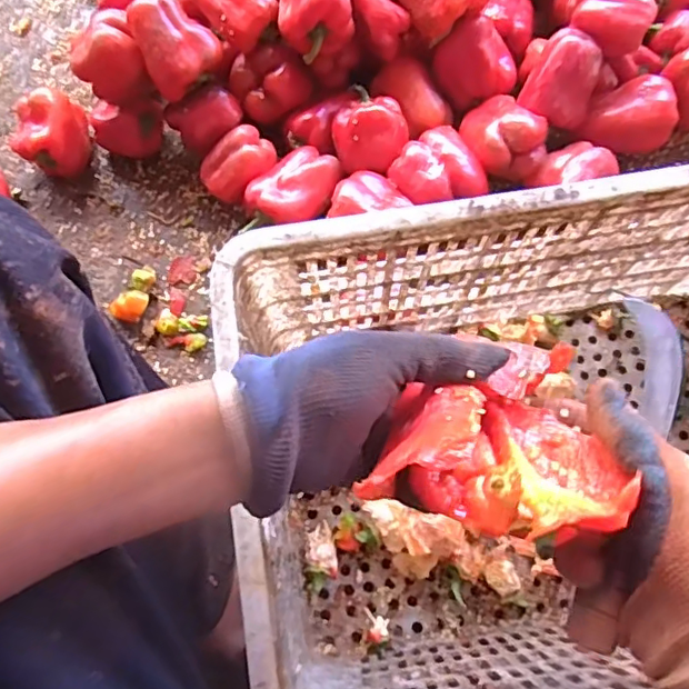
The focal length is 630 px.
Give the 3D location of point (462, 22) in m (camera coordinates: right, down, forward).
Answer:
(0.135, -0.367, 0.704)

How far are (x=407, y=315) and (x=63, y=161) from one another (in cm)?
48.8

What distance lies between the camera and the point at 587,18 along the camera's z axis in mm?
698

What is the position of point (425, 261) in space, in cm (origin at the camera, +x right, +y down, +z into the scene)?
(6.7, -6.9, 51.9)

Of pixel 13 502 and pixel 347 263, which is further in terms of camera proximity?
pixel 347 263

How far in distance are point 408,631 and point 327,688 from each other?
0.141m

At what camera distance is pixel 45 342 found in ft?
1.052

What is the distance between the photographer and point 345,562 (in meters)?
0.651

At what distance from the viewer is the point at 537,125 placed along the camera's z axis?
0.673 m

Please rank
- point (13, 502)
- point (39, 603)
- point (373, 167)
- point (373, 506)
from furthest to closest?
point (373, 167) → point (373, 506) → point (39, 603) → point (13, 502)

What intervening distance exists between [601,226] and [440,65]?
345 millimetres

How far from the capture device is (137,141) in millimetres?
790

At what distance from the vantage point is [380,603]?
2.098ft

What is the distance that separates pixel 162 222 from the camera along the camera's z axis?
78.2cm

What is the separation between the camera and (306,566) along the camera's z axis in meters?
0.631

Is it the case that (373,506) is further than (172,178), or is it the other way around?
(172,178)

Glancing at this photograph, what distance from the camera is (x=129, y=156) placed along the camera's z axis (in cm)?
79.9

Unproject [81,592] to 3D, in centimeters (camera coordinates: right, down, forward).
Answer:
(-13.9, 13.1, 33.2)

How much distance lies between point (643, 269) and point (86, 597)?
0.560 metres

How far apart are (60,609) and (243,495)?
0.120 metres

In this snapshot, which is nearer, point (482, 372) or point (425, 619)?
point (482, 372)

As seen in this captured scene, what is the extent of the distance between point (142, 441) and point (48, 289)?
9.8cm

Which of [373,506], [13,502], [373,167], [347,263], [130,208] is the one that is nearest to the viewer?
[13,502]
